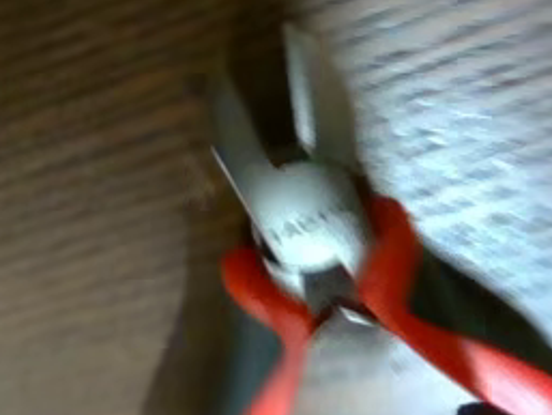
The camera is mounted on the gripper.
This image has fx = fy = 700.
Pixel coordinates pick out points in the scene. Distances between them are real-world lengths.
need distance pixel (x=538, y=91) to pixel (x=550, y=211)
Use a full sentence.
The direct distance between pixel (x=538, y=91) and pixel (x=550, y=211) works out to 1.9 cm.
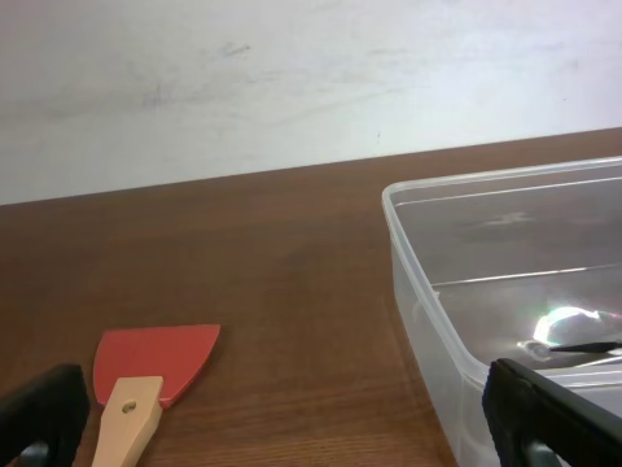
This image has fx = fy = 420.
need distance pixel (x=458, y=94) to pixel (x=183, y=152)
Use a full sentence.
The direct distance between pixel (x=458, y=94) and pixel (x=183, y=152) works out to 39.2 cm.
